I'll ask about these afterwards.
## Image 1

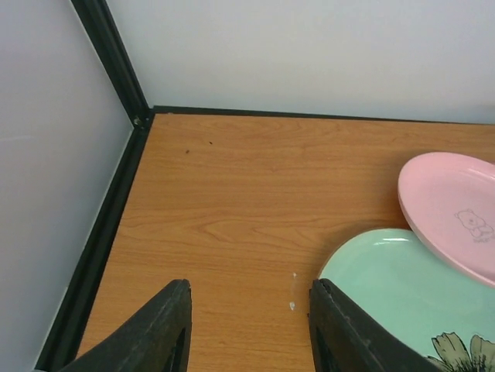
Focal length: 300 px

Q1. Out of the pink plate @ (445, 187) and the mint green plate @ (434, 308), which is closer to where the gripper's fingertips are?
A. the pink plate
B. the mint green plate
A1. B.

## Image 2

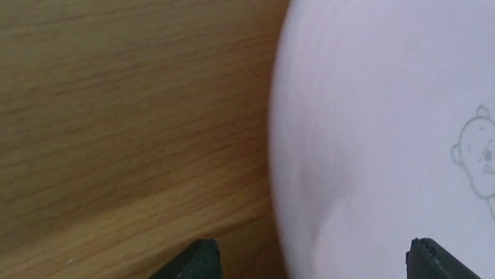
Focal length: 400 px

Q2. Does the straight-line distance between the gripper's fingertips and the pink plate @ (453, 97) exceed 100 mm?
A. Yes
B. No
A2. B.

